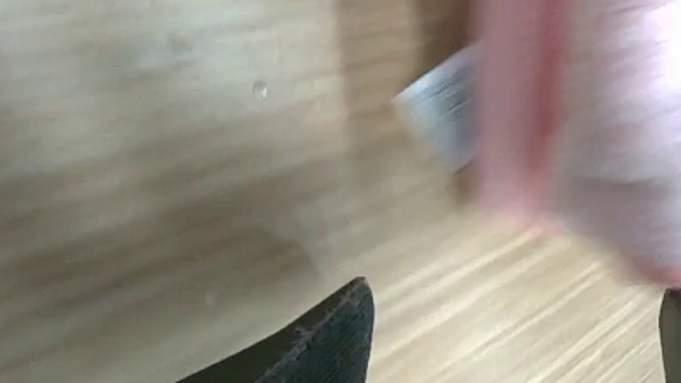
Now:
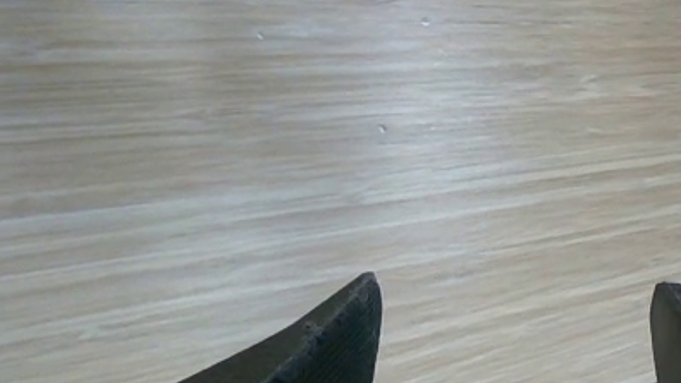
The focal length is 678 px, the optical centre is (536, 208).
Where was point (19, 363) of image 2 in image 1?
out of view
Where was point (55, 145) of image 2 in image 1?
out of view
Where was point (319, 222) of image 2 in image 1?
out of view
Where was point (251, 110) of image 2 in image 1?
out of view
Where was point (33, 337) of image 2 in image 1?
out of view
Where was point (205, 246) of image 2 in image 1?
out of view
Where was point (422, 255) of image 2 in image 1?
out of view
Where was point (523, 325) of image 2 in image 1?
out of view
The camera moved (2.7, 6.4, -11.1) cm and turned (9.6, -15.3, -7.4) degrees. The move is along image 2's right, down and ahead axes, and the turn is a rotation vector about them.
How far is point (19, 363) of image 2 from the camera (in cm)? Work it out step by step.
Same point in image 1: out of view, so can't triangulate
Depth by eye: about 20.8 cm
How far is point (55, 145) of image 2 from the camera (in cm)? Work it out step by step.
Same point in image 1: out of view, so can't triangulate
Depth by eye: about 19.8 cm
